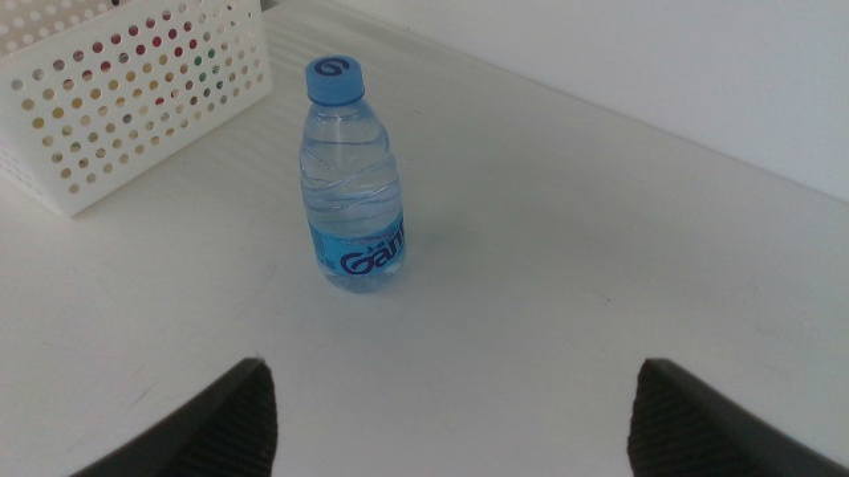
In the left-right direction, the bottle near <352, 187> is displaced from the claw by 5 cm to the left.
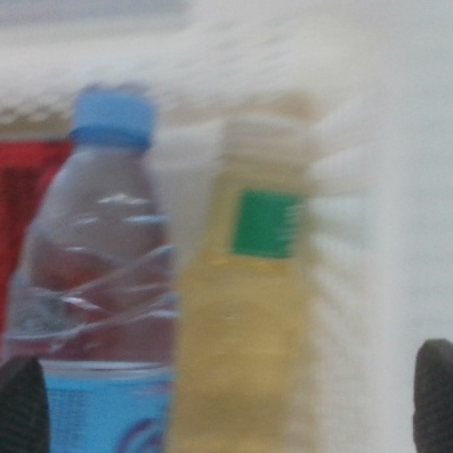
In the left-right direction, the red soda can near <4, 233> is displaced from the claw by 10 cm to the left.
